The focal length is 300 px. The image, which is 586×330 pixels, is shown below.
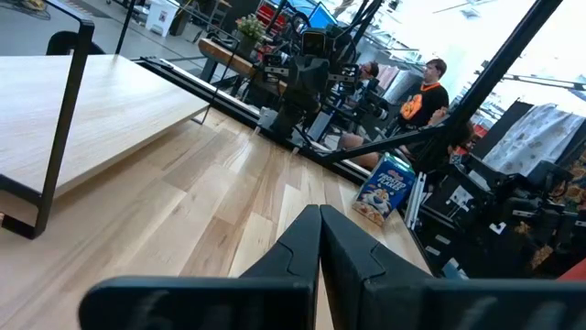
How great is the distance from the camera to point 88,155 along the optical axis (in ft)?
0.92

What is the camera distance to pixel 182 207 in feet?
1.18

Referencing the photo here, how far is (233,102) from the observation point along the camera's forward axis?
81.2 centimetres

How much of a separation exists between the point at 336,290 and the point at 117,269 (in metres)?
0.24

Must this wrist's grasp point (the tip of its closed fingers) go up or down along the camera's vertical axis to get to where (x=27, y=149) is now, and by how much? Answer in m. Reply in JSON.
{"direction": "up", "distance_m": 0.033}

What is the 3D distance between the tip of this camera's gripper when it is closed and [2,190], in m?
0.25

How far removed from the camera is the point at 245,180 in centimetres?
50.2

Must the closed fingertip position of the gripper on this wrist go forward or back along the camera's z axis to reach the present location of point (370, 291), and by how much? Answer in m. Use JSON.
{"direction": "back", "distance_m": 0.055}

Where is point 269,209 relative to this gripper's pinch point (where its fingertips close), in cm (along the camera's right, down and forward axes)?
(-5.0, 4.7, 35.3)

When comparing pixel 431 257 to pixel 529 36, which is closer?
pixel 529 36

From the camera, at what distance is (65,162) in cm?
25.8

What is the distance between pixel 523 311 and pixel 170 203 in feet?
1.21

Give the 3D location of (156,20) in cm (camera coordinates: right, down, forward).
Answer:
(-230.9, -243.0, 488.1)

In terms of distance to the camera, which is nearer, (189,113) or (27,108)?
(27,108)

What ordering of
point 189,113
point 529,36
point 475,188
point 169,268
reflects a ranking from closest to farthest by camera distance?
1. point 169,268
2. point 189,113
3. point 529,36
4. point 475,188

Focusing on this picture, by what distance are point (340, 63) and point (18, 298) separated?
0.56 metres

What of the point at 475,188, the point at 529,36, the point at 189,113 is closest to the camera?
the point at 189,113

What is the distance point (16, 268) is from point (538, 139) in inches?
147.87

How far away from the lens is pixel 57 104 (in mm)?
324

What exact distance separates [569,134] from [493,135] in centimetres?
75.1

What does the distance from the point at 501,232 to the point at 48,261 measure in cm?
94.9

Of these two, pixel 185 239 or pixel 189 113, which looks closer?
pixel 185 239

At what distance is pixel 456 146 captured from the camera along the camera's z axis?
758 mm

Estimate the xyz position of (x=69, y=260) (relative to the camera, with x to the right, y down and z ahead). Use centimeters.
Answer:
(-18.1, 7.5, 23.5)

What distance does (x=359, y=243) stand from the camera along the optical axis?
0.243 feet

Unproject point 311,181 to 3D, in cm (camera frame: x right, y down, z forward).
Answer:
(3.6, 3.3, 65.1)

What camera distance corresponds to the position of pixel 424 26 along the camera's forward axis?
14.340 feet
